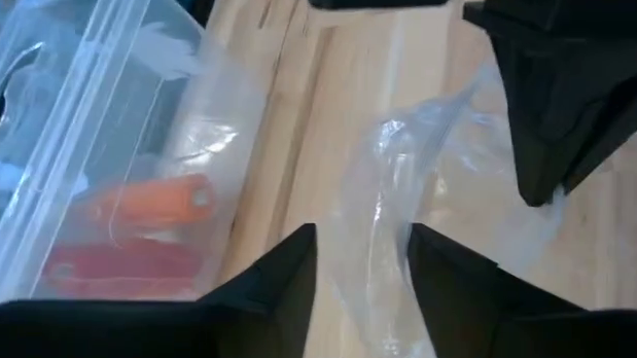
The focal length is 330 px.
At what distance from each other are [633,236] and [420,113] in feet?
0.475

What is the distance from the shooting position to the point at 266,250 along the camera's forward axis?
28.0 centimetres

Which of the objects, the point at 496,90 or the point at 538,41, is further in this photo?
the point at 496,90

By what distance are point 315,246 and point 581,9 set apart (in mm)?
90

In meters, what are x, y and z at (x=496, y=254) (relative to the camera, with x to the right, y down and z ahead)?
(0.108, 0.046, 0.198)

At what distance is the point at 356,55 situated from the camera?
301mm

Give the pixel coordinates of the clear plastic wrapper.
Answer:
[393,201]

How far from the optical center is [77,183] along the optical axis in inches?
7.05

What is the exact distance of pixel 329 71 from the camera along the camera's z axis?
311 millimetres

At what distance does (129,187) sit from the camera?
223mm

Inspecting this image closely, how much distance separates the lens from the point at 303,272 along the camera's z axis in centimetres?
7.9

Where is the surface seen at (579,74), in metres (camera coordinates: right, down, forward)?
(0.074, -0.030, 0.093)

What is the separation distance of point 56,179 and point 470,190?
24.1 centimetres

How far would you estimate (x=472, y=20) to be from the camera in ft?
0.368

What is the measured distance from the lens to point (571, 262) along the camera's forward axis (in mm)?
179

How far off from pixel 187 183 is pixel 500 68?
23.4 cm

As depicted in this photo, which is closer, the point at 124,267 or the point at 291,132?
the point at 124,267
